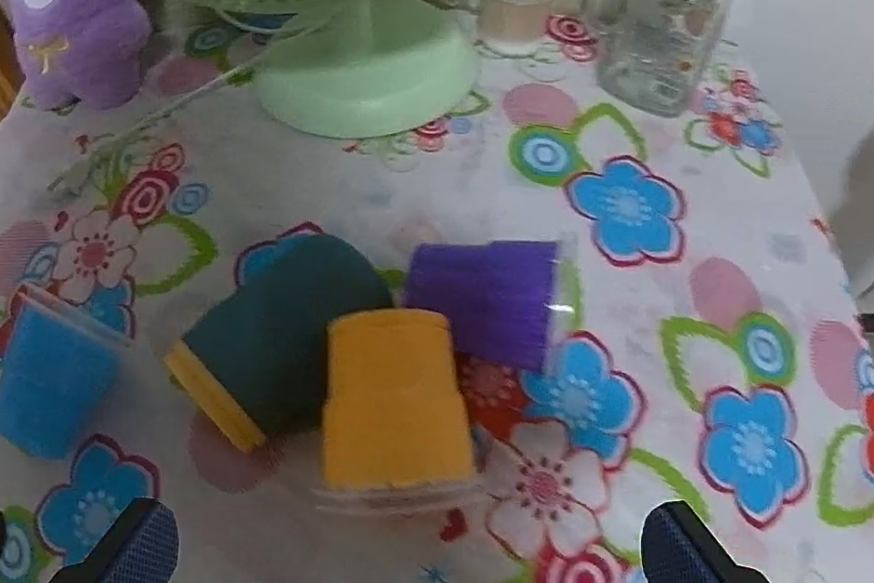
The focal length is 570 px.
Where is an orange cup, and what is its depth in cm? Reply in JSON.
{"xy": [394, 395], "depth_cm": 23.5}
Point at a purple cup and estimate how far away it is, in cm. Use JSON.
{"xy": [487, 302], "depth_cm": 25.7}
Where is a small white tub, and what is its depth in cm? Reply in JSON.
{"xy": [516, 5], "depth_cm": 37.2}
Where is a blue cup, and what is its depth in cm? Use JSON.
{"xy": [51, 377], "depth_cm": 25.8}
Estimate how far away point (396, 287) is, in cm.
32.8
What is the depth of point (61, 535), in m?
0.27
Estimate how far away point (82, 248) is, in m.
0.35
